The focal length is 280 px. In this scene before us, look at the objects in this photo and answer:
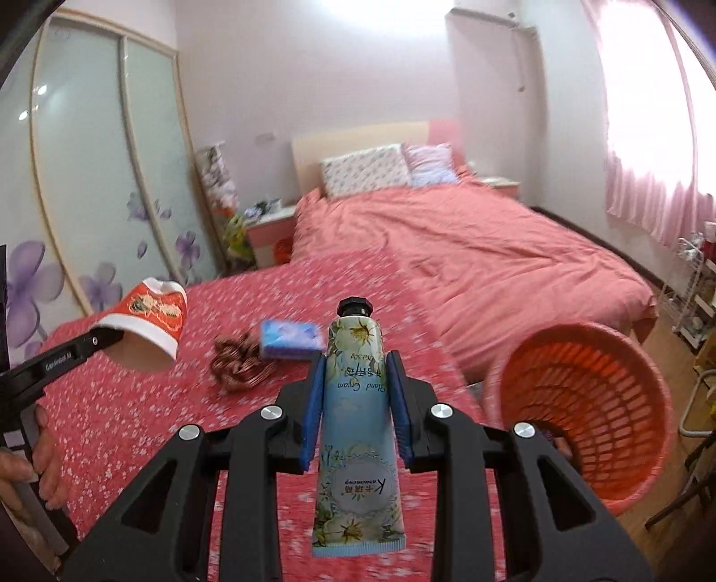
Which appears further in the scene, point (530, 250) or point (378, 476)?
point (530, 250)

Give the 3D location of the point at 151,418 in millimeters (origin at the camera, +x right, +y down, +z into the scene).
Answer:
(-268, 164, 254)

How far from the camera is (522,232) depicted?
1.148 m

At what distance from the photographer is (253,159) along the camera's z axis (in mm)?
2022

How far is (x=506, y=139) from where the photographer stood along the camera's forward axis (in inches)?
85.91

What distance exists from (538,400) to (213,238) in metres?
2.554

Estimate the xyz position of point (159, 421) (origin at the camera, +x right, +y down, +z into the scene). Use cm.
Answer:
(-25.1, 16.2, 25.1)

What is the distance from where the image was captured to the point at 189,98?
1.596 meters

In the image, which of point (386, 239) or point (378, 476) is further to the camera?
point (386, 239)

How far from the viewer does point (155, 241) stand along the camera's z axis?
1368 millimetres

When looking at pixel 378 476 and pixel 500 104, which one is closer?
pixel 378 476

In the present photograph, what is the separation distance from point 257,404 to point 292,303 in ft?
0.647

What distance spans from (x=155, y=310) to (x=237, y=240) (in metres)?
2.194

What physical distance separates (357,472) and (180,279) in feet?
6.360

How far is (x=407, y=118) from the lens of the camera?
2.023 meters

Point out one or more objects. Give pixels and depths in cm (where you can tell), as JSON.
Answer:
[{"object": "hand cream tube", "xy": [355, 403], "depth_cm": 9.0}, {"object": "orange basket", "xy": [627, 469]}]

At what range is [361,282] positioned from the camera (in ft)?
1.516

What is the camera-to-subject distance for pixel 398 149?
6.568ft
